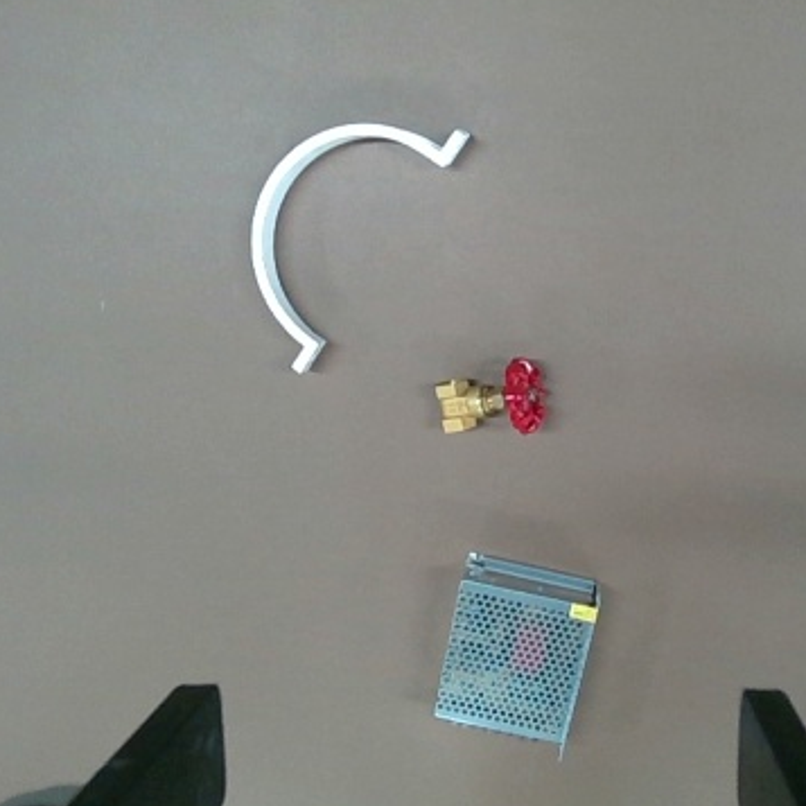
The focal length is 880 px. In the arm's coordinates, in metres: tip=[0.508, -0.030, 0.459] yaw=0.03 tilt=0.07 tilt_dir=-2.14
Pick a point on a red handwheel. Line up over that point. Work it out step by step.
Red handwheel: pixel (524, 398)
Where the gripper would land: (548, 397)
Error right in the image ≈ -0.014 m
Error up in the image ≈ 0.005 m
Image right, in the arm's axes = (cos(yaw), sin(yaw)) = (cos(0.03), sin(0.03)) = (1.000, 0.030)
Image up, in the arm's axes = (-sin(yaw), cos(yaw)) = (-0.030, 1.000)
Move = error right × image right + error up × image up = -0.014 × (1.000, 0.030) + 0.005 × (-0.030, 1.000) = (-0.014, 0.005) m
Target = tip + move = (0.508, -0.030) + (-0.014, 0.005) = (0.494, -0.025) m
Length of the move = √((-0.014)² + 0.005²) = 0.015 m
Lined up before the move (within 0.02 m)? 0.015 < 0.02, so yes
